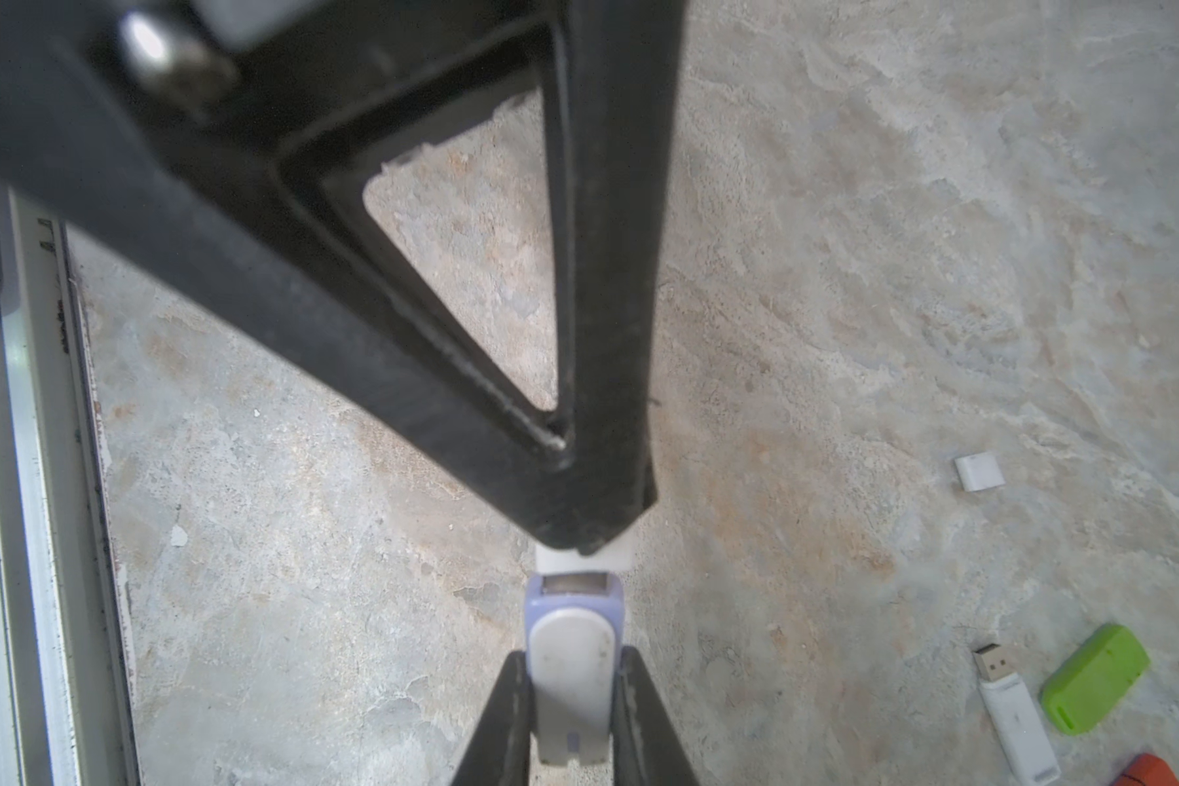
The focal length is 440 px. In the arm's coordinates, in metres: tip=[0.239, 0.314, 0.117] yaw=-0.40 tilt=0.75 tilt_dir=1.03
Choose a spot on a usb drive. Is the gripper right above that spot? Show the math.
Usb drive: pixel (573, 614)
Going straight down, the gripper lands at: (572, 668)
Gap right in the image ≈ -0.003 m
Gap up in the image ≈ 0.012 m
Image right, in the arm's axes = (cos(yaw), sin(yaw)) = (cos(-0.40), sin(-0.40)) = (0.921, -0.389)
Image up, in the arm's axes = (-sin(yaw), cos(yaw)) = (0.389, 0.921)
Move = gap right · image right + gap up · image up = -0.003 · (0.921, -0.389) + 0.012 · (0.389, 0.921) = (0.002, 0.012) m
Target = tip + move = (0.239, 0.314) + (0.002, 0.012) = (0.241, 0.326) m
Distance to move = √(0.002² + 0.012²) = 0.012 m
Lined up (within 0.02 m)? 0.012 < 0.02, so yes
